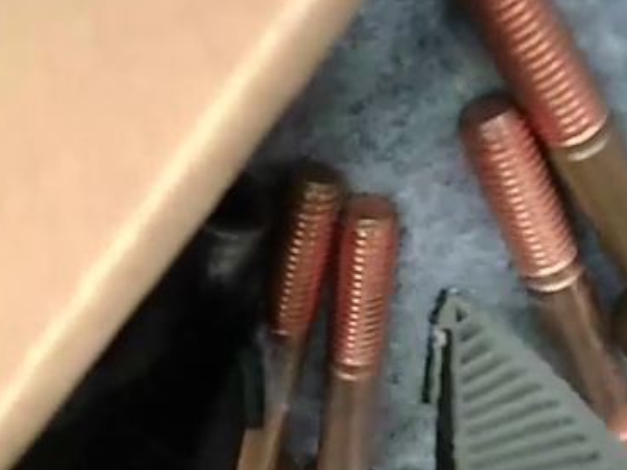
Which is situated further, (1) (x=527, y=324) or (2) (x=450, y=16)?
(1) (x=527, y=324)

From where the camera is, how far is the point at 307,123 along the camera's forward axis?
0.366ft

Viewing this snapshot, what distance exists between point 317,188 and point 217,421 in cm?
3.6

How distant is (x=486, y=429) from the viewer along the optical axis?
9.7cm

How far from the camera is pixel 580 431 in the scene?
0.095 m

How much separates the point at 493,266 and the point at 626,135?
30 millimetres

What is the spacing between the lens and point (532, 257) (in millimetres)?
121

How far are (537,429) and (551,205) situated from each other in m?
0.036

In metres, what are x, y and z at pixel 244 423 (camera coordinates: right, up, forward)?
(-0.011, -0.030, 0.123)

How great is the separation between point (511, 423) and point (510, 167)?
0.036 metres

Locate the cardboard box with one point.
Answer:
[19, 145]

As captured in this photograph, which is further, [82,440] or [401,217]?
[401,217]

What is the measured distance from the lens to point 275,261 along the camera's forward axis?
4.83 inches

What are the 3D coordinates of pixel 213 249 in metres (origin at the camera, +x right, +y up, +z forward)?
(-0.015, -0.002, 0.113)

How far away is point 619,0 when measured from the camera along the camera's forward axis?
0.334 feet

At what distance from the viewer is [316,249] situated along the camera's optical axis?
0.396 feet

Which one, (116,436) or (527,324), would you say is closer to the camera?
(116,436)

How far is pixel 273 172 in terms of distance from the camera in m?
0.117
